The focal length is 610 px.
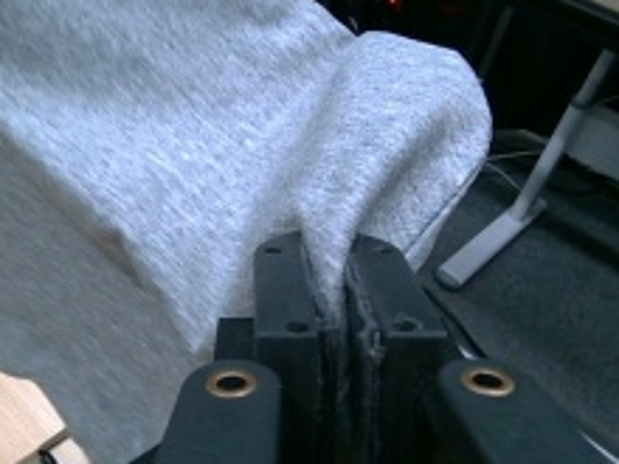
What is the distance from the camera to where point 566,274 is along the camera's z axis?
163.0cm

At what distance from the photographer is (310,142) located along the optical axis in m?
0.131

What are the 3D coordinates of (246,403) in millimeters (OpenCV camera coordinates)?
(-7, 18, 65)

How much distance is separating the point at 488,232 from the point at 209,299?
5.225 ft

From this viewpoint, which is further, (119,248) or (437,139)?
(119,248)

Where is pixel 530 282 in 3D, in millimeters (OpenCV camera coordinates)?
(555, 129, 1578)

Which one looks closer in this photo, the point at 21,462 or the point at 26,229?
the point at 26,229

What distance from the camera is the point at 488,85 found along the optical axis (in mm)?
2026

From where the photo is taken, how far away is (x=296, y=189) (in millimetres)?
116

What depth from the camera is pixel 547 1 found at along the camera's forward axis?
91.2 cm

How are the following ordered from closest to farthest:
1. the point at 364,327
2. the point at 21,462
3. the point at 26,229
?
the point at 364,327 < the point at 26,229 < the point at 21,462

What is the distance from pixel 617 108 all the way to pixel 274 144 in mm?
1581

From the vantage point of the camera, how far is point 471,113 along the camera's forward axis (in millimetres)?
126

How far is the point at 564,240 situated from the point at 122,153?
68.52 inches

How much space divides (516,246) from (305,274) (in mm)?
1674

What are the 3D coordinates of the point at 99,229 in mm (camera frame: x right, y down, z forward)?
(-55, -1, 158)

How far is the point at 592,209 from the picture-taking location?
6.124 ft

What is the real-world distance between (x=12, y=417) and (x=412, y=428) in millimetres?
387

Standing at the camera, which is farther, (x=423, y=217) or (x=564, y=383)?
(x=564, y=383)

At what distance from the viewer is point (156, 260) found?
5.56 inches

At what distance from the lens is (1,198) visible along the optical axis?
7.23 inches

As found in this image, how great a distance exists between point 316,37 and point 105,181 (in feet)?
0.223

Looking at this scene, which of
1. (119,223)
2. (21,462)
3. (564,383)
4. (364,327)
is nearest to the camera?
(364,327)
